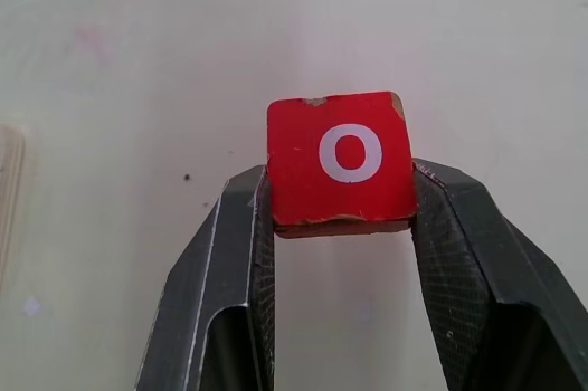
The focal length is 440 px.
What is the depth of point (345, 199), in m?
0.095
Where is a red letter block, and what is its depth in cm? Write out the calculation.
Position in the image: (338, 149)
Opposite edges: (269, 171), (410, 159)
Size in the image = √((410 − 269)² + (171 − 159)²) = 142 px
True size ≈ 3.1 cm
Depth = focal length × true size ÷ size in the image = 440 × 3.1 ÷ 142 = 9.6 cm
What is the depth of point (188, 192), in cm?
13.2
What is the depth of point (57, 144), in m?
0.146
